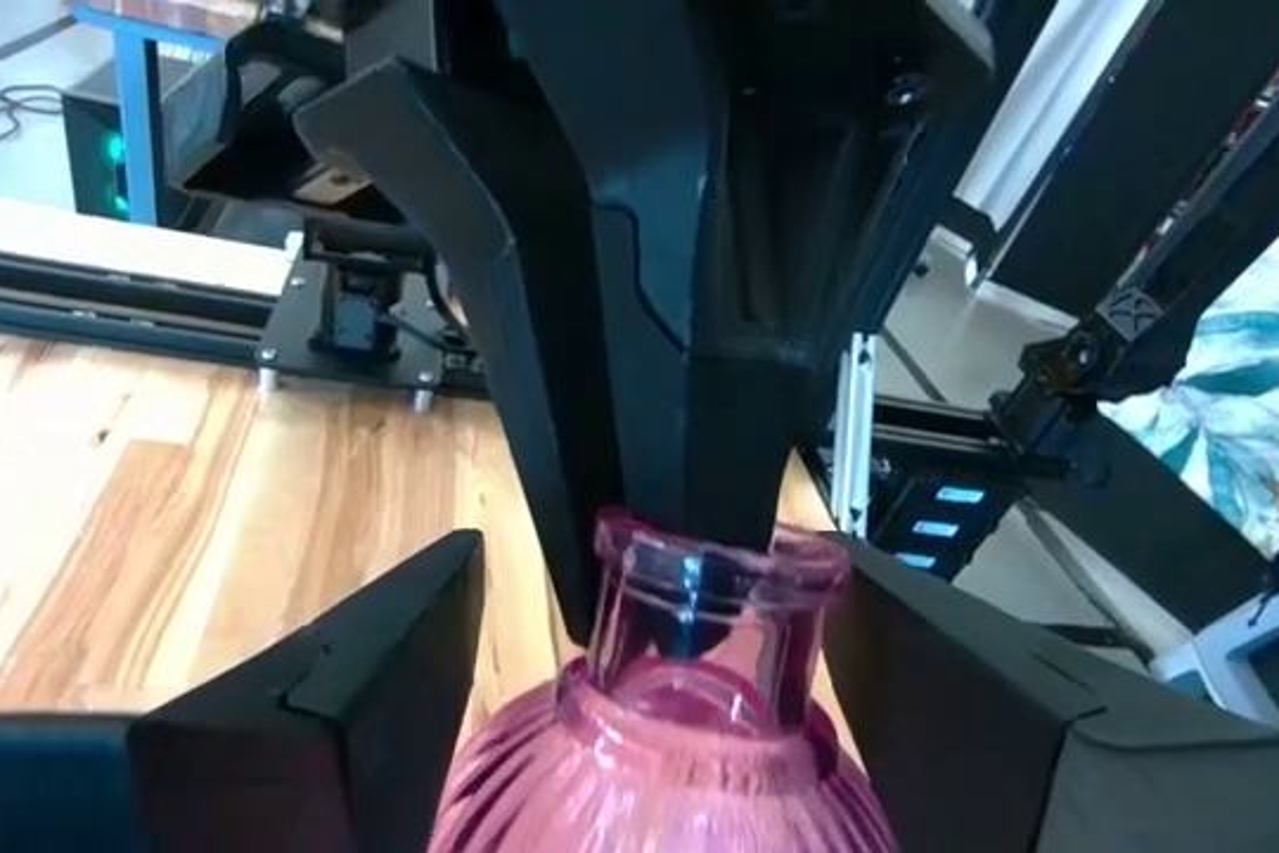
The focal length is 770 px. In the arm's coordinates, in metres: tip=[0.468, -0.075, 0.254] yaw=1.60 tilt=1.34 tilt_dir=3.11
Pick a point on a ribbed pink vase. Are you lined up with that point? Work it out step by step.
Ribbed pink vase: at (666, 754)
Where the gripper would land, going straight down: (660, 566)
Error right in the image ≈ -0.004 m
Error up in the image ≈ -0.034 m
Image right, in the arm's axes = (cos(yaw), sin(yaw)) = (cos(1.60), sin(1.60)) = (-0.029, 1.000)
Image up, in the arm's axes = (-sin(yaw), cos(yaw)) = (-1.000, -0.029)
Move = error right × image right + error up × image up = -0.004 × (-0.029, 1.000) + (-0.034) × (-1.000, -0.029) = (0.034, -0.003) m
Goal = tip + move = (0.468, -0.075) + (0.034, -0.003) = (0.502, -0.078) m
Length of the move = √(0.034² + (-0.003)²) = 0.034 m
Lined up (within 0.02 m)? 0.034 ≥ 0.02, so no
